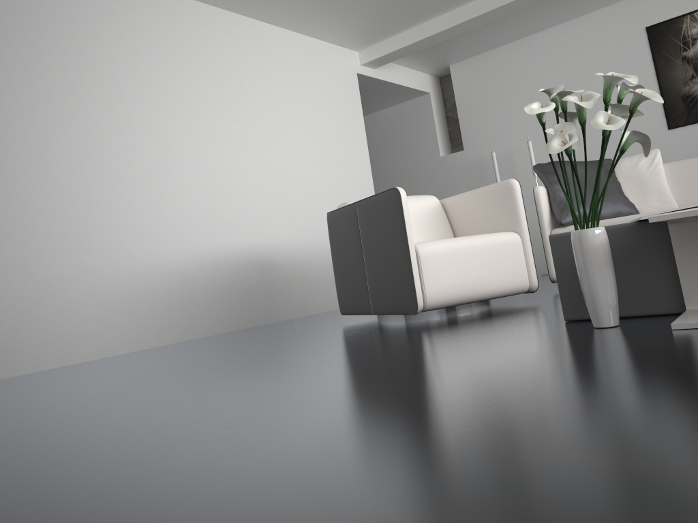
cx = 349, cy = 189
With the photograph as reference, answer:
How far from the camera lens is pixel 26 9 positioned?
11.7 ft

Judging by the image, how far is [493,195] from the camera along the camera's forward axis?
10.8 feet

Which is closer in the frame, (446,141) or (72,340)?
(72,340)

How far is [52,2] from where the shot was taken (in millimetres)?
3692

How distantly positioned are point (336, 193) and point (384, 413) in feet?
14.1

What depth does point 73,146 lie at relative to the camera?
3.61m

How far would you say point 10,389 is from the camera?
8.29 ft

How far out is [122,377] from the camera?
2.39 metres

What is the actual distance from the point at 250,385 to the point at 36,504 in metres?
0.86

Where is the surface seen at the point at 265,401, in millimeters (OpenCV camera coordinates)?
(-204, 518, 1465)

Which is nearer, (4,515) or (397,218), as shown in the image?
(4,515)

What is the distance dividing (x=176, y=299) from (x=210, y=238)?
519mm

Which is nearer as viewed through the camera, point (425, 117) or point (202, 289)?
point (202, 289)

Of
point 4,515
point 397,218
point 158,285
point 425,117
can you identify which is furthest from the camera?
point 425,117

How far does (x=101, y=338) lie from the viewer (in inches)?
138

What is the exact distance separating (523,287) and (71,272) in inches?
99.2

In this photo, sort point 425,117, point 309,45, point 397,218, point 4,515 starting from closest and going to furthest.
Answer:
point 4,515 → point 397,218 → point 309,45 → point 425,117

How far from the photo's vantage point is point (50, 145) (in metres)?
3.51

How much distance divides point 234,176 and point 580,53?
374cm

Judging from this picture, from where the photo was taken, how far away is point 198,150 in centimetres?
433

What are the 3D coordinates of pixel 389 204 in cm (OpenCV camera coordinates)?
(20, 7, 293)

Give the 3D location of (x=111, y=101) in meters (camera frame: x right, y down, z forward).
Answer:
(-1.53, -0.57, 3.87)

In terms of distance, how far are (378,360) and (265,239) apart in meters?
2.89
